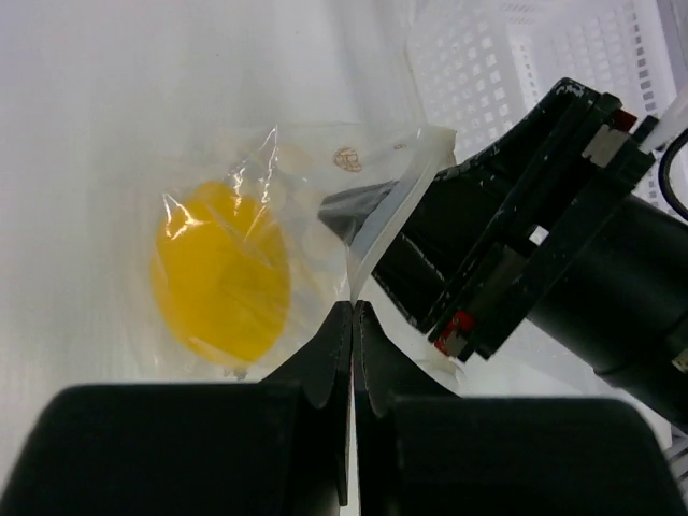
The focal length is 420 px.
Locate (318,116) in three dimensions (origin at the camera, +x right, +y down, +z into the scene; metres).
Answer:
(-0.021, -0.097, 0.286)

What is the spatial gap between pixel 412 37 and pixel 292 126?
0.128 metres

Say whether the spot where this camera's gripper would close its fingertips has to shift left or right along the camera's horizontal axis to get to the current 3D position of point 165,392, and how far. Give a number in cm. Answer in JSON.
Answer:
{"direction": "left", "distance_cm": 1.6}

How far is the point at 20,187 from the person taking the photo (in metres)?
0.190

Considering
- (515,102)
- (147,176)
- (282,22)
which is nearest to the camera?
(147,176)

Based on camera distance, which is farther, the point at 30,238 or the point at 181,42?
the point at 181,42

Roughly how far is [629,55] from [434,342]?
403 mm

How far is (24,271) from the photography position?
0.188 m

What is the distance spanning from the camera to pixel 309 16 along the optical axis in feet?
0.947

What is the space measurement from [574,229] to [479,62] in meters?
0.182

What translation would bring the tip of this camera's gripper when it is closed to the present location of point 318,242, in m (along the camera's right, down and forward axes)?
(-0.020, -0.029, 0.113)

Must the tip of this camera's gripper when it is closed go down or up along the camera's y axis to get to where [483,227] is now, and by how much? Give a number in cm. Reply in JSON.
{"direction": "up", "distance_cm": 3.0}

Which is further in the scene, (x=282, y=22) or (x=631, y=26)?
(x=631, y=26)

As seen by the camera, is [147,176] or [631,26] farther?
[631,26]

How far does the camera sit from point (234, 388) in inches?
1.36

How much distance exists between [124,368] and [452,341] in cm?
16.2

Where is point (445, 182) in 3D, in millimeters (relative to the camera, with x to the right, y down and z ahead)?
(36, -29, 157)

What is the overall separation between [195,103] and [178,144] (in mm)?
27

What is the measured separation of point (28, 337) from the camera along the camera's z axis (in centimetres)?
18.7

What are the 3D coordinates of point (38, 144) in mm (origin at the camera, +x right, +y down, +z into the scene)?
(-147, -54, 195)

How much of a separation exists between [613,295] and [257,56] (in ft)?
0.786

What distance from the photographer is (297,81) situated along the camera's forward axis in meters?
0.279

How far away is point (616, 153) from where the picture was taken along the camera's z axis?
0.104m

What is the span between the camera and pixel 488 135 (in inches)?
10.83

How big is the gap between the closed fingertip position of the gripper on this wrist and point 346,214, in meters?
0.057

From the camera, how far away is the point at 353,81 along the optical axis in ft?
1.002

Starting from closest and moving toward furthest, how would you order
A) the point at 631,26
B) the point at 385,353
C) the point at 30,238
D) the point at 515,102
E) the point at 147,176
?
the point at 385,353 → the point at 30,238 → the point at 147,176 → the point at 515,102 → the point at 631,26
